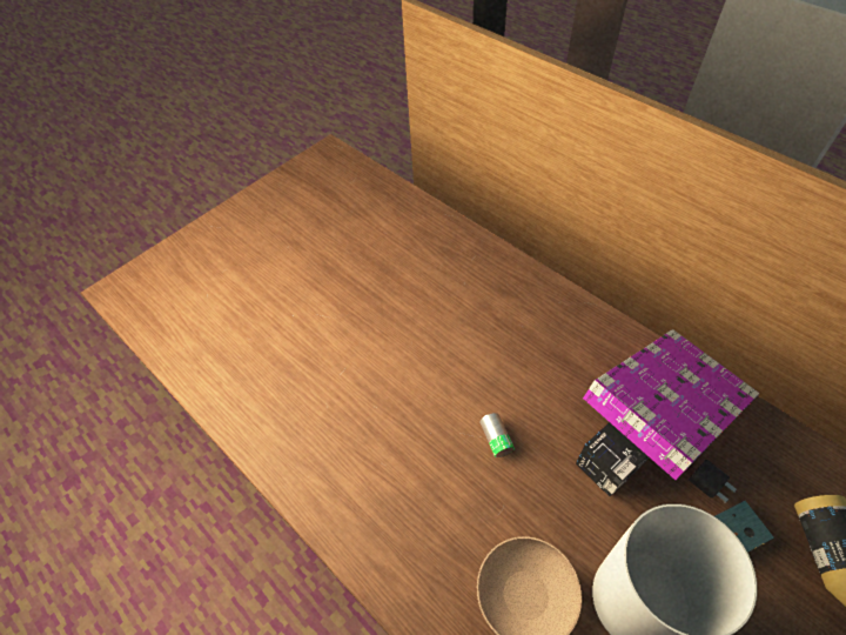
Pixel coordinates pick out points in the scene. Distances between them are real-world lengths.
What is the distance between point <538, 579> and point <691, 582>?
0.20 meters

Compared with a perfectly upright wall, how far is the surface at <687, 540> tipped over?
2 deg

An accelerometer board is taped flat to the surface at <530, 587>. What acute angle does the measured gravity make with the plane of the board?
90 deg

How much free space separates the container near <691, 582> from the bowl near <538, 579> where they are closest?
0.02 meters

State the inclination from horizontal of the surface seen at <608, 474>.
89 deg

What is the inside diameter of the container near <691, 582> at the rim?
0.13 meters

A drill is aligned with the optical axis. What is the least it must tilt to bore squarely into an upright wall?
54 deg

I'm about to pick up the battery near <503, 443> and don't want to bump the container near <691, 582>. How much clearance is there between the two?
0.20 meters

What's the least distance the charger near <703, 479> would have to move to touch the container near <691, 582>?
0.12 meters

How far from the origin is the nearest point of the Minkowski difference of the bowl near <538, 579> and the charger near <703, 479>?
0.23 meters

